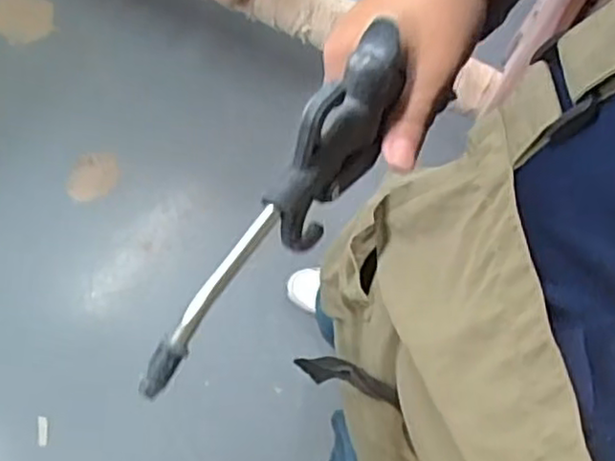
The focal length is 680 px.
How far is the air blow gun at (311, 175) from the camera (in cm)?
28.4
